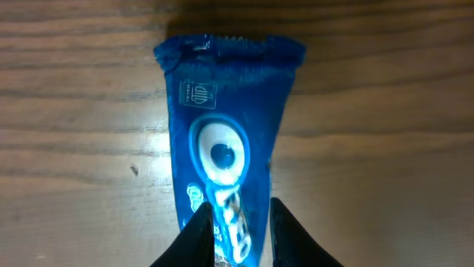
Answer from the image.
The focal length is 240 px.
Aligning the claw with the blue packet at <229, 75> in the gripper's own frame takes 2 millimeters left and 51 millimeters up.
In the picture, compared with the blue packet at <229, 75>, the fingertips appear lower.
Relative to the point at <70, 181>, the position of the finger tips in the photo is lower.
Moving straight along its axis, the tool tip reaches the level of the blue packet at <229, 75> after 30 millimeters.
